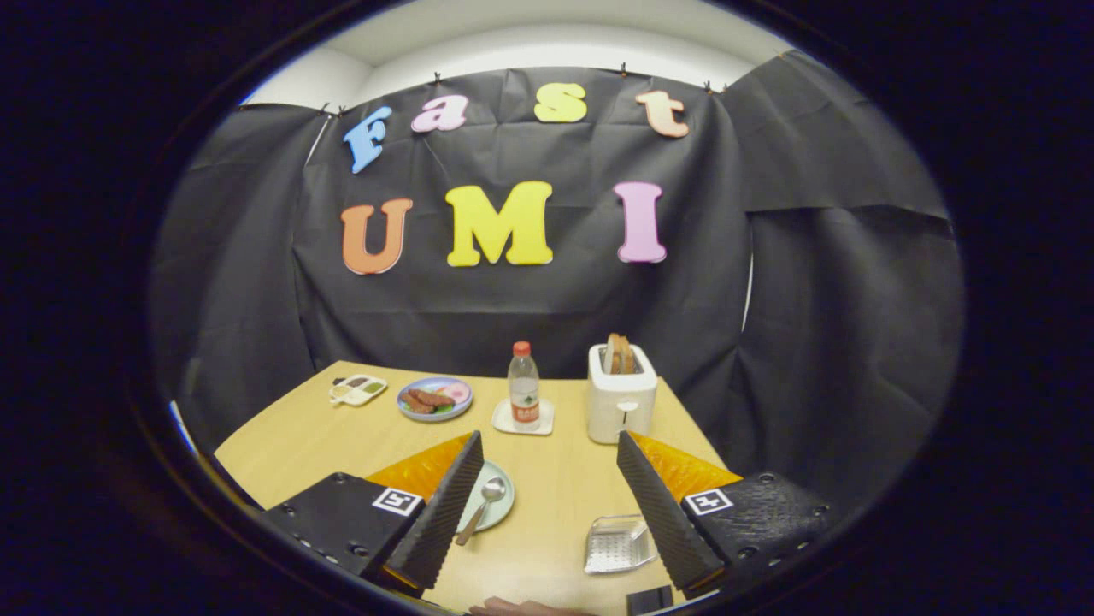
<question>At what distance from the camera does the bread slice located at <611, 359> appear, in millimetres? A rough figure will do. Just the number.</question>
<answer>543</answer>
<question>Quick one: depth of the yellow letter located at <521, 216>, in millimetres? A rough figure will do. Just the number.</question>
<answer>827</answer>
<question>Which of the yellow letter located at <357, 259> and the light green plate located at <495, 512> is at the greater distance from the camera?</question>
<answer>yellow letter</answer>
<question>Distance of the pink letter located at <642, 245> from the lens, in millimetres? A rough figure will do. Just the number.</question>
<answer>830</answer>
